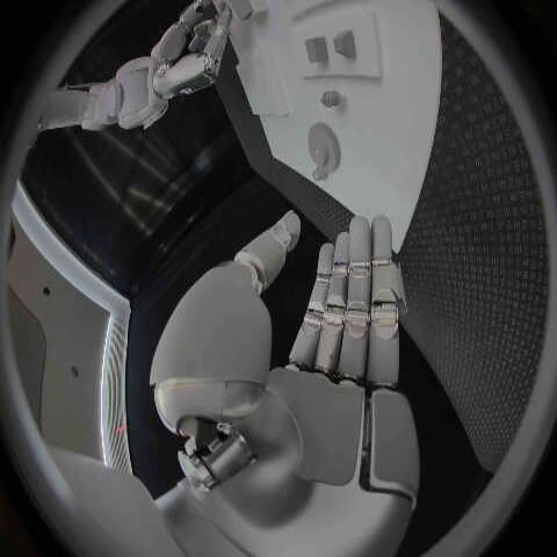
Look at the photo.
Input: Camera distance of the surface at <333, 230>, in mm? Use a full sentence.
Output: The surface at <333, 230> is at a depth of 334mm.
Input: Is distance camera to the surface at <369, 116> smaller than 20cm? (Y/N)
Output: Y
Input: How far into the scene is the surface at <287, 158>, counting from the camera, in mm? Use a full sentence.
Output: The camera is separated from the surface at <287, 158> by 319mm.
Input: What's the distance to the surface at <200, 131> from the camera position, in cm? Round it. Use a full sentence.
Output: The surface at <200, 131> appears at a camera distance of 113cm.
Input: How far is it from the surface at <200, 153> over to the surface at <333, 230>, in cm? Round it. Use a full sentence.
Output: The actual distance between the surface at <200, 153> and the surface at <333, 230> is close to 158cm.
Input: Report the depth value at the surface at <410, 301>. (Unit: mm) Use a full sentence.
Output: The surface at <410, 301> lies at roughly 201mm from the camera.
